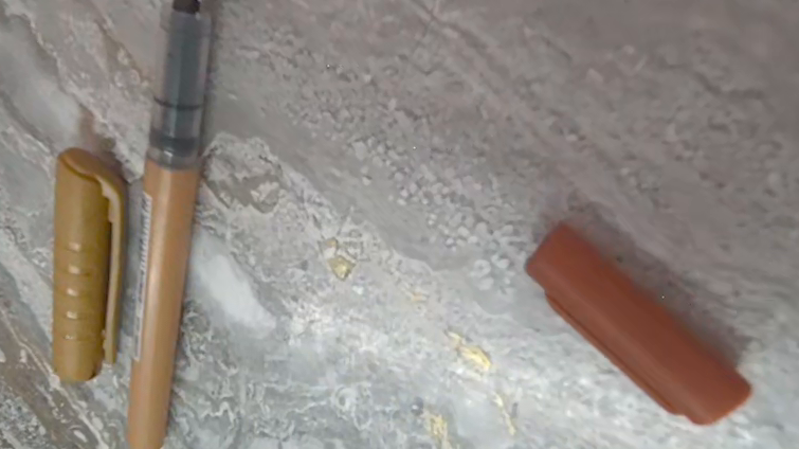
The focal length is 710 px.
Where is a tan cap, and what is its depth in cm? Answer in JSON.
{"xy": [88, 267], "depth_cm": 17.8}
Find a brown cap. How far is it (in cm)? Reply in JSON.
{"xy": [636, 325], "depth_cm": 12.6}
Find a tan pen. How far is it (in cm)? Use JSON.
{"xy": [167, 205], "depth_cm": 16.0}
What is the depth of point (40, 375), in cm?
21.5
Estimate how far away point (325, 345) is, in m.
0.167
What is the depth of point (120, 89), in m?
0.167
